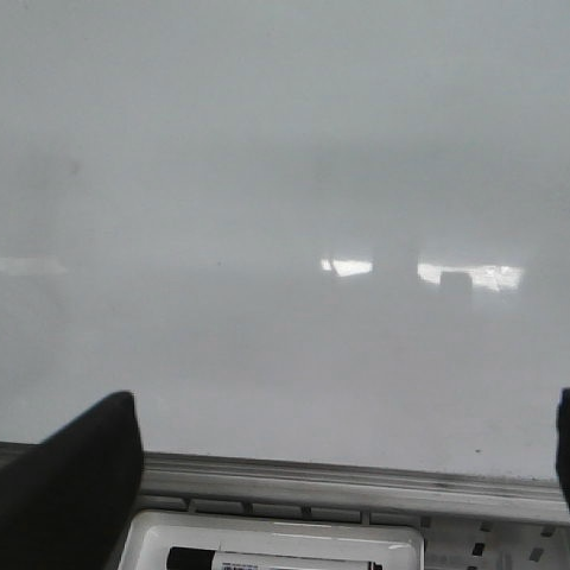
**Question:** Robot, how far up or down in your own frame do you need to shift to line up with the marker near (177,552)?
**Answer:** down by 9.7 inches

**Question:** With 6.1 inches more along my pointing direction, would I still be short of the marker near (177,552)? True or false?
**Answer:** true

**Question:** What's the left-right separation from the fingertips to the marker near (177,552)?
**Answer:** left by 4.7 inches

